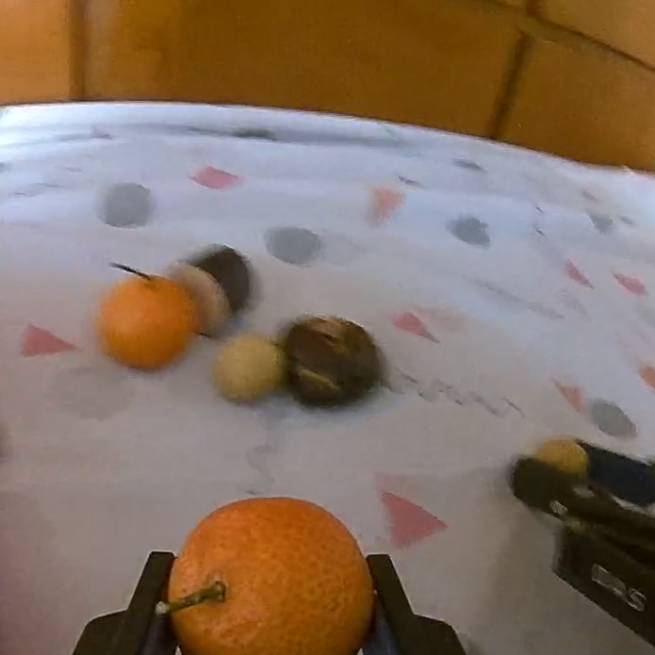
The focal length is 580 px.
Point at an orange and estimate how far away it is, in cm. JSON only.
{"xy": [272, 600], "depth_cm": 9.2}
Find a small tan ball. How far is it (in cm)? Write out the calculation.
Location: (249, 368)
Edges: (211, 368), (286, 368)
Size in the image = 286 − 211 = 75 px
Physical size ≈ 3.0 cm
Distance = focal length × physical size / size in the image = 580 × 3.0 / 75 = 23.2 cm
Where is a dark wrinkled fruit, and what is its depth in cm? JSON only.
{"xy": [331, 360], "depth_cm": 23.3}
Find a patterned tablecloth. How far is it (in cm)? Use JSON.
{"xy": [461, 287], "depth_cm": 32.8}
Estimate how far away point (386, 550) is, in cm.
19.5
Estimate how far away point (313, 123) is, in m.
0.441
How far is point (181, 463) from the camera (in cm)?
20.7
